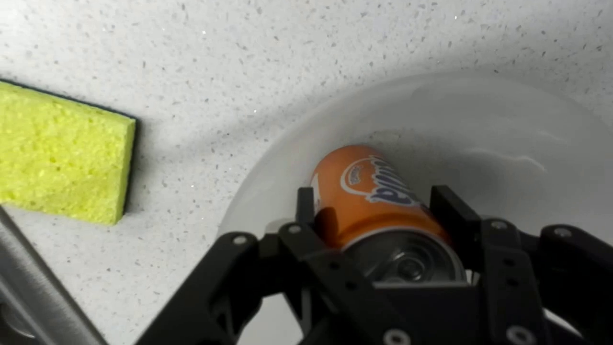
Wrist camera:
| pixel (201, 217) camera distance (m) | 0.238 |
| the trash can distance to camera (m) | Not in frame |
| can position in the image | (364, 184) |
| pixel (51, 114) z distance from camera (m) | 0.191 |
